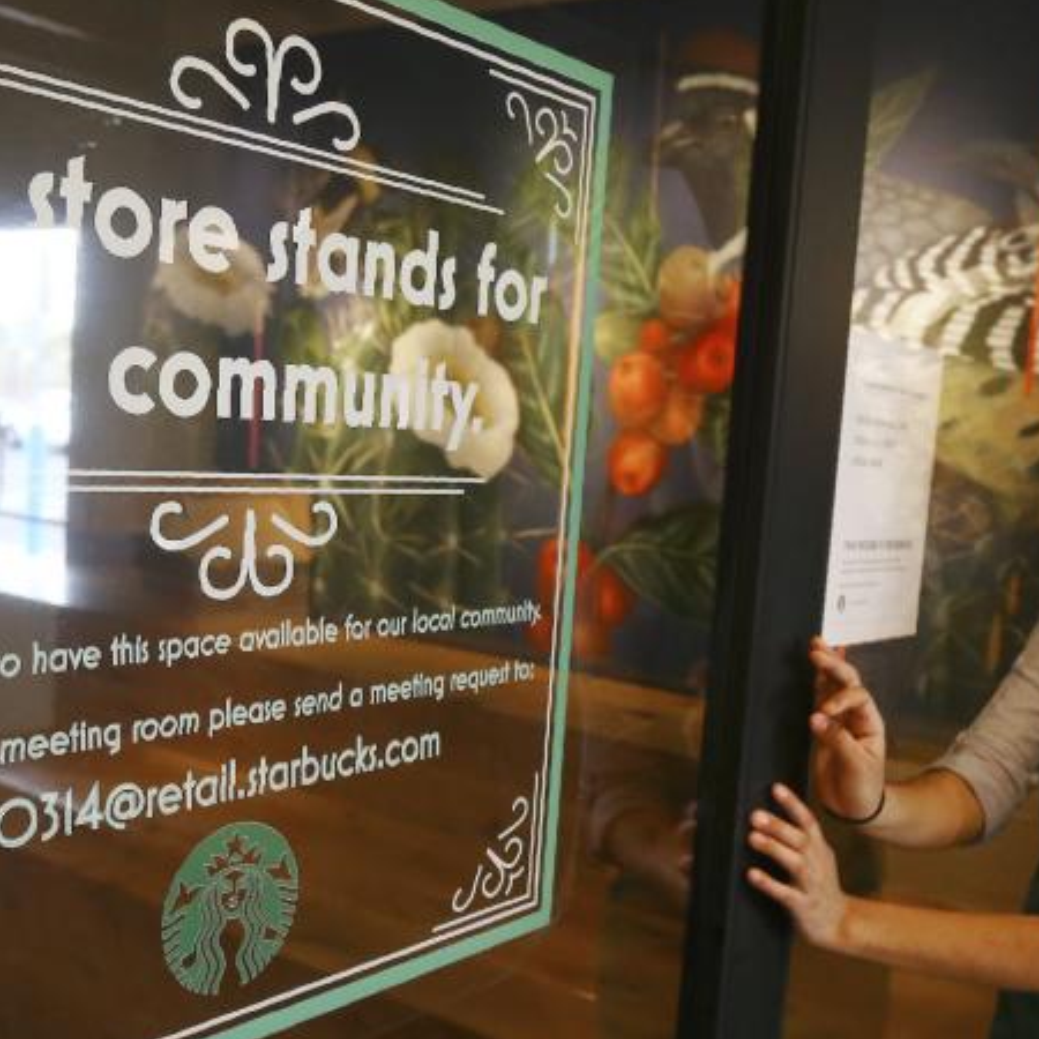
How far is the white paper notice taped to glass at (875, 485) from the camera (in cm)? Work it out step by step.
Edges: (895, 337), (865, 645)
True span ≈ 29.6 cm
Apparent span = √((895 − 865)² + (645 − 337)²) = 309 px
Focal length ≈ 1370 px
Depth = focal length × true span / apparent span = 1370 × 29.6 / 309 = 131.2 cm
